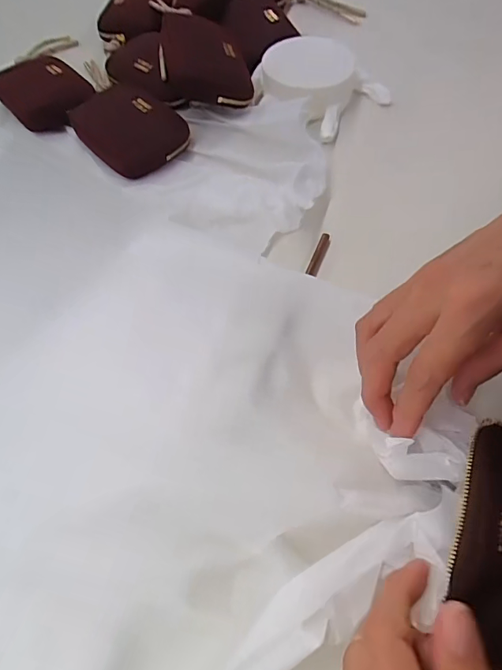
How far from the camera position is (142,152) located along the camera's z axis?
411mm

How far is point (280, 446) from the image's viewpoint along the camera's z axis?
25.8 cm

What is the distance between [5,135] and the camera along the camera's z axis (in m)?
0.452

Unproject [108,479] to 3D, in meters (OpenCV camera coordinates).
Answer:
(-0.084, 0.085, 0.259)

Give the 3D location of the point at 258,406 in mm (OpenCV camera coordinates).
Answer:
(5, 46, 282)

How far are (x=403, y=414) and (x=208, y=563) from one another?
0.431 ft

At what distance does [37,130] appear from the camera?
457 mm

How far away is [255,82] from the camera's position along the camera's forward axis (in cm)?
46.6

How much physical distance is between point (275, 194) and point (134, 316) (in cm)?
16.2

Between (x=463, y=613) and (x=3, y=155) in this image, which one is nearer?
(x=463, y=613)

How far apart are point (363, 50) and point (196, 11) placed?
0.884 feet

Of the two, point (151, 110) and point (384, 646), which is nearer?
point (384, 646)

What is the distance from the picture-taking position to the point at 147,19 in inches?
21.57

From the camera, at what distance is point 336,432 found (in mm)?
278

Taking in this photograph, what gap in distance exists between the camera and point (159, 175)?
1.345ft

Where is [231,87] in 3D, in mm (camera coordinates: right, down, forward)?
(-19, -239, 426)

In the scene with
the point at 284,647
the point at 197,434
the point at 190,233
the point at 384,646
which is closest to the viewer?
the point at 384,646

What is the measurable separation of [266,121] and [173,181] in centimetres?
10.9

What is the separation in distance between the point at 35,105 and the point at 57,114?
2.6 centimetres

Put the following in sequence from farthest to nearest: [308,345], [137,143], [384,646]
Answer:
[137,143]
[308,345]
[384,646]

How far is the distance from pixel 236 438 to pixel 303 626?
3.94 inches

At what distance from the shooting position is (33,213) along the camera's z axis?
0.393m

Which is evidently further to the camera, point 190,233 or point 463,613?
point 190,233
